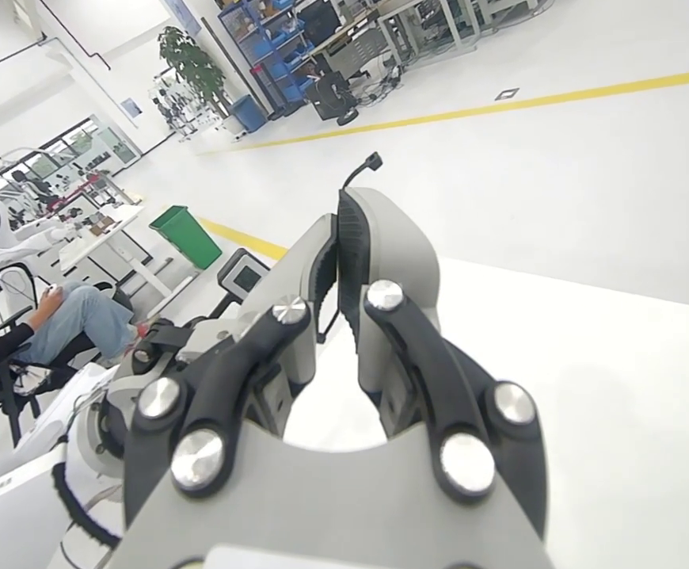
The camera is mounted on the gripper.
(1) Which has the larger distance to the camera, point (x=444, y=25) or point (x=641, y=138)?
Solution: Point (x=444, y=25).
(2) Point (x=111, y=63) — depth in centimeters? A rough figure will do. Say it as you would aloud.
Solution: Five hundred fifty centimetres.
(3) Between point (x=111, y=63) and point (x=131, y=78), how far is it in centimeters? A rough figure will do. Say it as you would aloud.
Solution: Thirty-seven centimetres.
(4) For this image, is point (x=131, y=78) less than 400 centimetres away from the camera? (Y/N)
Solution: N.
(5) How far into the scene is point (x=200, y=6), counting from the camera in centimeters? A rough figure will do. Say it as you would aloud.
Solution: Four hundred twenty-two centimetres.
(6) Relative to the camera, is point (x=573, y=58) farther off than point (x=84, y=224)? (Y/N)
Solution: N.
